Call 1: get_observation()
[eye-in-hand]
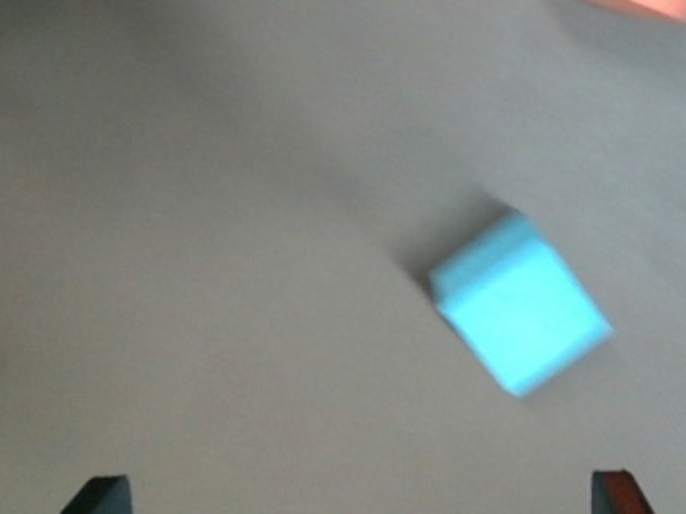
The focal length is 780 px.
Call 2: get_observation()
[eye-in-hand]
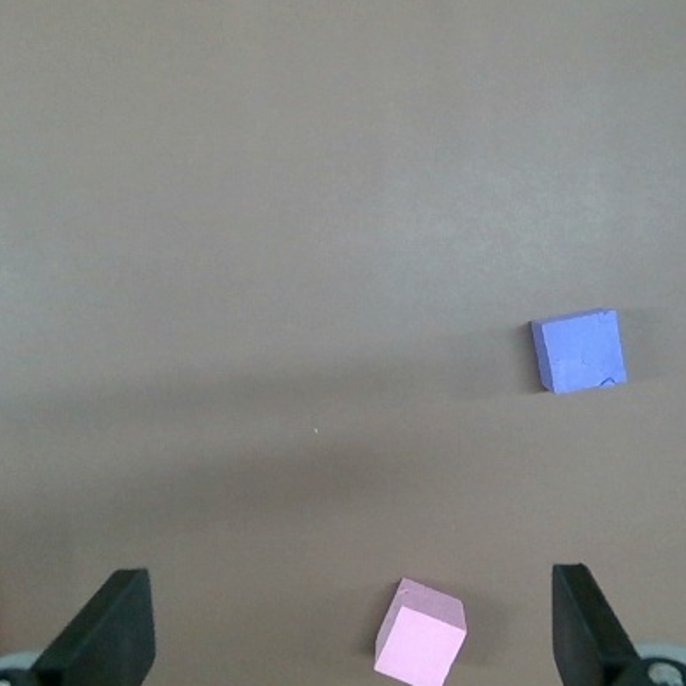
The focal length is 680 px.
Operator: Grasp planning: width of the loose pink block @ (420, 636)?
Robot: Somewhere near 6.9 cm.
